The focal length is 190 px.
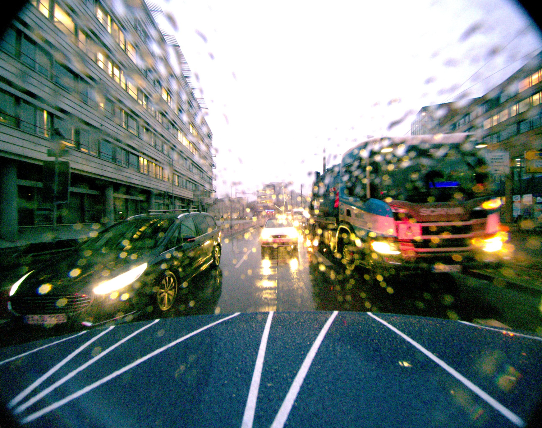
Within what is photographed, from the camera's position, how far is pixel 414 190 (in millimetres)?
4354

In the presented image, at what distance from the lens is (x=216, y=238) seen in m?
5.95

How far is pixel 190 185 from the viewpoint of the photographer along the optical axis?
3134 centimetres

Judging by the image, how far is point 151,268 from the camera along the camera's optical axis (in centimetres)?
295

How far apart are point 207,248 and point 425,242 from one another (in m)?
4.81

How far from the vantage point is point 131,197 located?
18293 mm

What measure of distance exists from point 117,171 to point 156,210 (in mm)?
8715

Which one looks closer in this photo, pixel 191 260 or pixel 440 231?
pixel 440 231

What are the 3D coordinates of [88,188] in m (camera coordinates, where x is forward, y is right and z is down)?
(13.97, -13.50, -2.05)

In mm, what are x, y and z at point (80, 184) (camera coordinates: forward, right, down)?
(13421, -13503, -2220)

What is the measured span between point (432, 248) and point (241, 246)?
8.52m

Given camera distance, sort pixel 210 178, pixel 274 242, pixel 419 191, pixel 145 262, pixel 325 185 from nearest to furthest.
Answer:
pixel 145 262, pixel 419 191, pixel 325 185, pixel 274 242, pixel 210 178

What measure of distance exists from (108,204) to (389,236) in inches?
740

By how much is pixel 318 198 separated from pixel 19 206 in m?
15.3

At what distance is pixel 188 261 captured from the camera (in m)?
3.99

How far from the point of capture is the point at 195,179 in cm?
3339

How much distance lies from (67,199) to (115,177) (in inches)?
276

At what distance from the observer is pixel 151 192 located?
20775 millimetres

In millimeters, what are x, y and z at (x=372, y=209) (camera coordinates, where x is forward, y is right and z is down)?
(3606, 1893, -123)

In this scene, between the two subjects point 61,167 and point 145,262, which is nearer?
point 145,262

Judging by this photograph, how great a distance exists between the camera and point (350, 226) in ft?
14.6

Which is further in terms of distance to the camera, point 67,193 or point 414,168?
point 67,193

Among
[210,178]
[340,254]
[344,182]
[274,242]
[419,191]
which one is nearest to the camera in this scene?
[419,191]
